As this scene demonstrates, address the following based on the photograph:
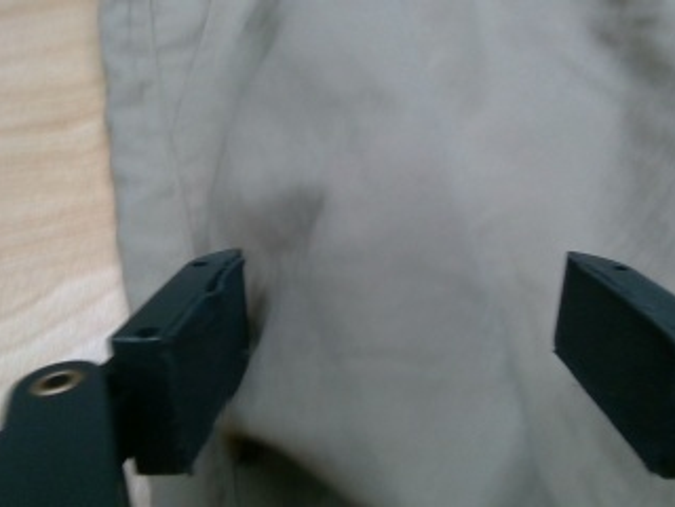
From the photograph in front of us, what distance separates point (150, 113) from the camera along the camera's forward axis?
16.4 cm

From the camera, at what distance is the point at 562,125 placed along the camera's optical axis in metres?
0.170

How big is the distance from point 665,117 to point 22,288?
0.225 m

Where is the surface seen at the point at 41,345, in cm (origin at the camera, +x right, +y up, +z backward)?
(-7.7, -2.4, -12.1)

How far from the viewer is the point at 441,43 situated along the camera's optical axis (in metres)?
0.186

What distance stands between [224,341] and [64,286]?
2.73 inches

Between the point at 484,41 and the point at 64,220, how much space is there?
0.558ft

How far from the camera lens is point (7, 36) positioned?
185 mm

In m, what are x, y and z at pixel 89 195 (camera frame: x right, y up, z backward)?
(-0.077, 0.018, -0.146)

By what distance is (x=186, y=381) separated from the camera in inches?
2.85

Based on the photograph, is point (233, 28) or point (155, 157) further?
point (233, 28)

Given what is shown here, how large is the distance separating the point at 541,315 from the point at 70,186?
0.148 m

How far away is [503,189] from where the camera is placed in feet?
0.503

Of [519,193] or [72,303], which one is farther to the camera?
[519,193]

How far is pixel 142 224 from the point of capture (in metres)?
0.140

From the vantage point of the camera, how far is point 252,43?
0.179 m

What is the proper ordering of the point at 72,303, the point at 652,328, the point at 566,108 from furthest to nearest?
the point at 566,108, the point at 72,303, the point at 652,328
